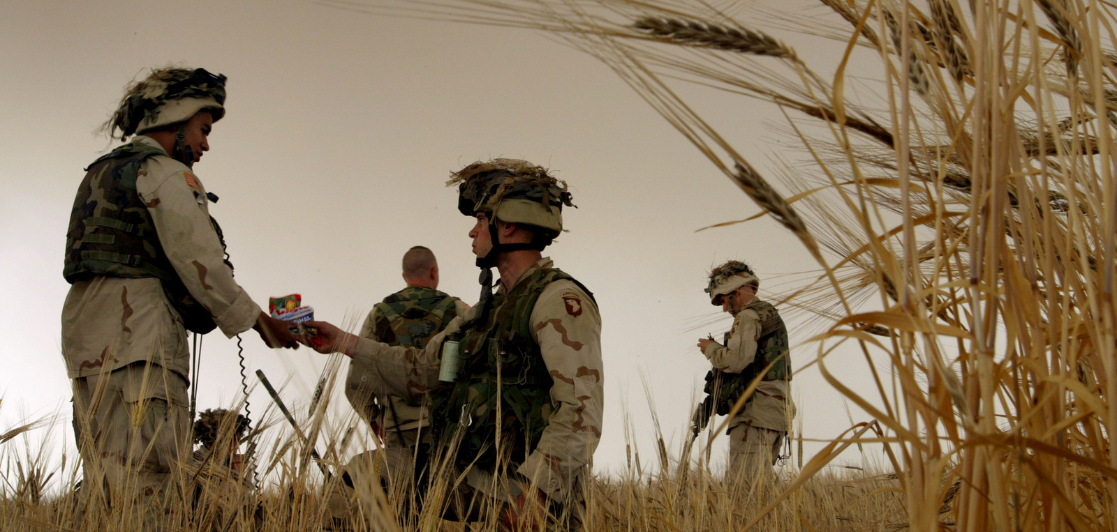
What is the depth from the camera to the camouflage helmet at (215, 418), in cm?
546.5
